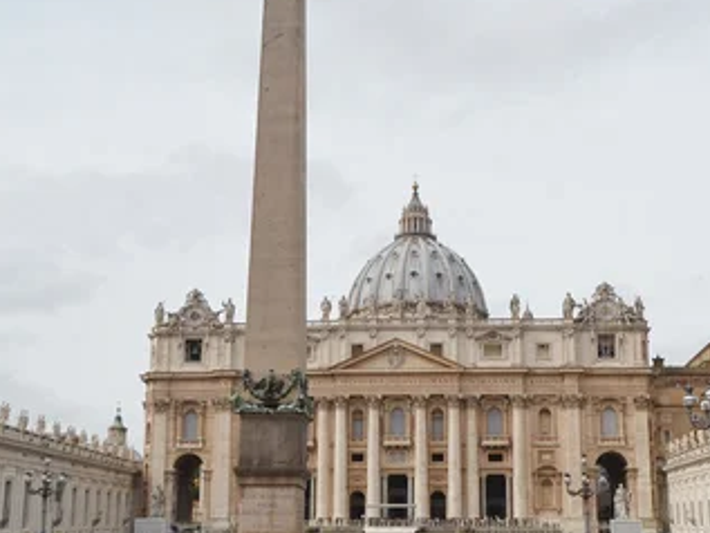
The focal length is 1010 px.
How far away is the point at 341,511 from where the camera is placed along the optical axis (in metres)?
74.3

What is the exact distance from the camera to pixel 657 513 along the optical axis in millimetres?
75819

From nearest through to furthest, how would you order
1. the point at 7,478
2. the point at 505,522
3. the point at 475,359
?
the point at 7,478, the point at 505,522, the point at 475,359

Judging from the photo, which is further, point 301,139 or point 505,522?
point 505,522

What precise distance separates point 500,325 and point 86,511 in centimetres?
3344

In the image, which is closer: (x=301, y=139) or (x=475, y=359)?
(x=301, y=139)

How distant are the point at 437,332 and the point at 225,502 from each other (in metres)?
20.6

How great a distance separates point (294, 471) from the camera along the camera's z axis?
52.0ft

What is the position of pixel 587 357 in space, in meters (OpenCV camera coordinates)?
(18.02, 7.02, 77.47)

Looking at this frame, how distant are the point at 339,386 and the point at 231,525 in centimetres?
1291

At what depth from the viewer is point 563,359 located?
77.0m

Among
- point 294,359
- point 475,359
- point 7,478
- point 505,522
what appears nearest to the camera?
point 294,359

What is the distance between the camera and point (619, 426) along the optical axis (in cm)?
7583

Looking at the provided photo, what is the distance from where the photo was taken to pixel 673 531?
72240mm

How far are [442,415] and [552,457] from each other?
8902mm

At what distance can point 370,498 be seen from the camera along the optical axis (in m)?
74.3

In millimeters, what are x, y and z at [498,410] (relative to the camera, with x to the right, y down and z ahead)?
(11026, 11112, 77149)

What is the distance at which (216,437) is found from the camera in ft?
255

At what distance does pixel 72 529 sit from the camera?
6137 centimetres

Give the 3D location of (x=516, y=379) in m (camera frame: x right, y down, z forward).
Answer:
(12.24, 8.59, 76.16)

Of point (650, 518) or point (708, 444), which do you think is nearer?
point (708, 444)

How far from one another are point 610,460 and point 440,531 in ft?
76.1

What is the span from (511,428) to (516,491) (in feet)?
15.6
